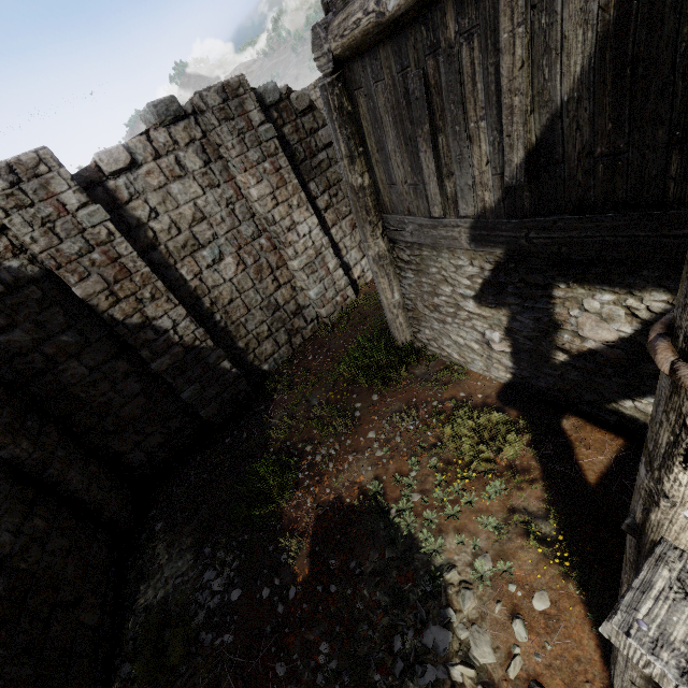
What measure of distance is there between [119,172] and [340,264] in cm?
559

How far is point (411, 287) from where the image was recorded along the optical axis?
247 inches

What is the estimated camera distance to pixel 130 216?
7016mm

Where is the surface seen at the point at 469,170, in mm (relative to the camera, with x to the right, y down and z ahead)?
(1390, -1927, 3818)

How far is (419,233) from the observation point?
513 centimetres

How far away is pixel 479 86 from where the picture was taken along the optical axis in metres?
3.26

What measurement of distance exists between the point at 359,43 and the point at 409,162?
142 centimetres

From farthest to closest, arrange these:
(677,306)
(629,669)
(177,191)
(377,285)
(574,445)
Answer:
1. (177,191)
2. (377,285)
3. (574,445)
4. (629,669)
5. (677,306)

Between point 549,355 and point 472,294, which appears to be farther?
point 472,294

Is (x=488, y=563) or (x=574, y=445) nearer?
(x=488, y=563)

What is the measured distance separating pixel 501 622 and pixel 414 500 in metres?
1.63

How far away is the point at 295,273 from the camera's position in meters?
9.64

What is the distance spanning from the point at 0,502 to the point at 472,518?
21.9ft

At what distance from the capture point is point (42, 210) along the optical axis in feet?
19.2

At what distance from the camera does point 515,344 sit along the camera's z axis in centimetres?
489

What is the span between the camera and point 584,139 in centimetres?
283

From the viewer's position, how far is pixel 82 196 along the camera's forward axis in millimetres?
6168

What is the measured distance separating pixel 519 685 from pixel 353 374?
5250 mm

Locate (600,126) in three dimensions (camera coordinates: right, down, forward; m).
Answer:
(2.01, -1.71, 2.70)

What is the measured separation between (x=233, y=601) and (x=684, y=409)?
229 inches

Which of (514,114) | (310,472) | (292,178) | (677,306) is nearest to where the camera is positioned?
(677,306)

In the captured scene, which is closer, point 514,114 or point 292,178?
point 514,114

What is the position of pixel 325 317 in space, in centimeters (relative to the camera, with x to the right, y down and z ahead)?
(-56, -79, 1027)
